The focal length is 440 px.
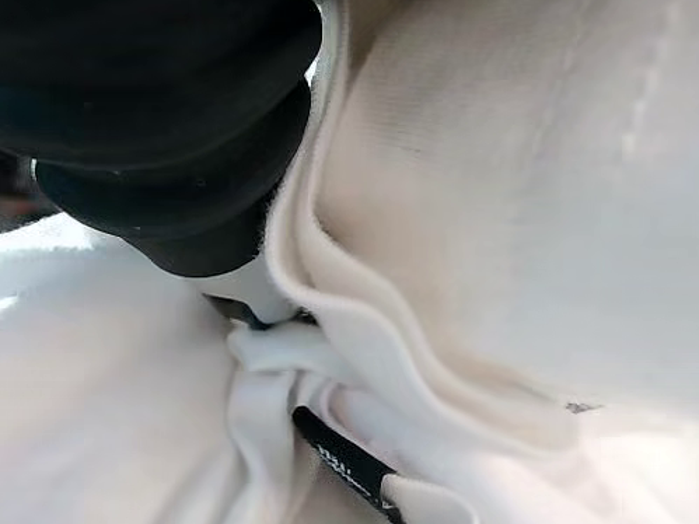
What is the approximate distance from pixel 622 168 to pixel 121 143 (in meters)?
0.063

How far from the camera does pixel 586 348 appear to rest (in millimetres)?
71

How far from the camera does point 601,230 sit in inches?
2.44

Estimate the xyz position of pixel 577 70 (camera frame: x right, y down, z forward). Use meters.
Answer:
(0.029, -0.025, 0.058)

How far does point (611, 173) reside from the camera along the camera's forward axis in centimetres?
5.8

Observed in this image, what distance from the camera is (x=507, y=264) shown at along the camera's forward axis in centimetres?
6.9

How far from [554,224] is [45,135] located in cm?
6.8

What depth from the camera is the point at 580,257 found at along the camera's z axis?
0.065m

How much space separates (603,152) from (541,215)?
0.011 metres

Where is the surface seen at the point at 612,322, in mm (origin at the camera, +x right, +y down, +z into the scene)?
(39, 9, 68)

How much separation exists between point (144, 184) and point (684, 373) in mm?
83

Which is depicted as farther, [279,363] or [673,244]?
[279,363]

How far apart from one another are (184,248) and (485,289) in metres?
0.048

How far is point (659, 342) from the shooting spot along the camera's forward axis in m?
0.067

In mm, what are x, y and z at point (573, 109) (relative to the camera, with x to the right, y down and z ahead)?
(29, -20, 59)

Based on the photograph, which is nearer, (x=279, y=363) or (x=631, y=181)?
(x=631, y=181)

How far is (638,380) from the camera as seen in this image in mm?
71

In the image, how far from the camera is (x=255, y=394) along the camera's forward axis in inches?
3.39

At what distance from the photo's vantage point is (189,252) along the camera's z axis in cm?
7.0

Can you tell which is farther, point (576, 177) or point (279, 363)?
point (279, 363)

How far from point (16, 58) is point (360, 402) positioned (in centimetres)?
7.0
